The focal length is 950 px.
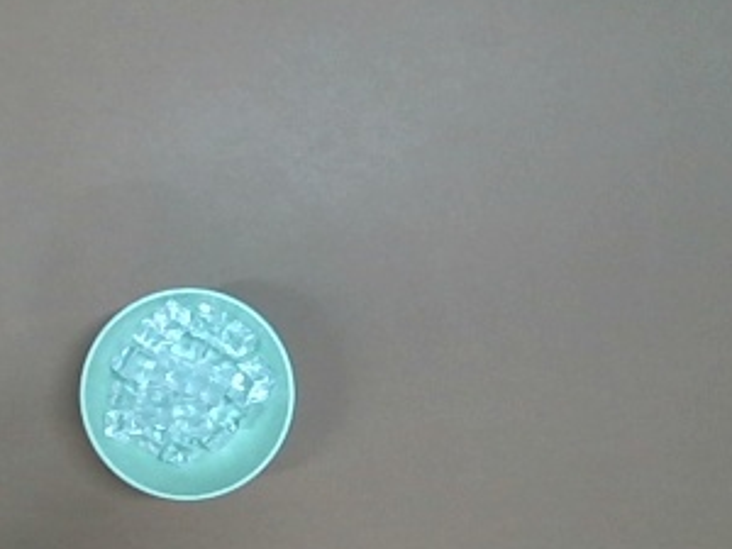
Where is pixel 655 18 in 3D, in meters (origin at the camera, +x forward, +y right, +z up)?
(0.684, 0.194, 0.174)

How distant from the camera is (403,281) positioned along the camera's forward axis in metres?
0.655

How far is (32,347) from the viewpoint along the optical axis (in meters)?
0.609

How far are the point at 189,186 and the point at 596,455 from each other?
1.117 ft

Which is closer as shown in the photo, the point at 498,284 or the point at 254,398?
the point at 254,398

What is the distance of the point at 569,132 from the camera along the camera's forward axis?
0.675 meters

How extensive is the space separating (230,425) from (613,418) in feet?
0.893

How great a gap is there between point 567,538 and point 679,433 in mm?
109

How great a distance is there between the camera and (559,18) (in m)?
0.671

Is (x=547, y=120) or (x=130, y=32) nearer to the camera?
(x=130, y=32)

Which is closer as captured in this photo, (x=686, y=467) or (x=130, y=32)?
(x=130, y=32)

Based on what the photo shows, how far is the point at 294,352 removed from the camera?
0.642 m

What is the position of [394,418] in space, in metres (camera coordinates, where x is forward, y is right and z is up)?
(0.657, 0.018, -0.100)

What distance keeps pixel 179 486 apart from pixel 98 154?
0.225 meters

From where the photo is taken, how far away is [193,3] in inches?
24.53

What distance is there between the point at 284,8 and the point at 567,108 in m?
0.204

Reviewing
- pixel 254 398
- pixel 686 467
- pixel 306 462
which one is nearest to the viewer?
pixel 254 398

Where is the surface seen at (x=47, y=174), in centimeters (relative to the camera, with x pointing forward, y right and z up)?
(60.8, -21.0, 6.7)

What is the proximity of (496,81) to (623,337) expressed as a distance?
0.198 metres

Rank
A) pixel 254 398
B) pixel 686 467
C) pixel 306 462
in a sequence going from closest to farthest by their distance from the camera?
pixel 254 398
pixel 306 462
pixel 686 467

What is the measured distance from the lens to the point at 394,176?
65.2 centimetres

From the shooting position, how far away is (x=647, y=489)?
69.4cm

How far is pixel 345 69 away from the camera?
0.644m
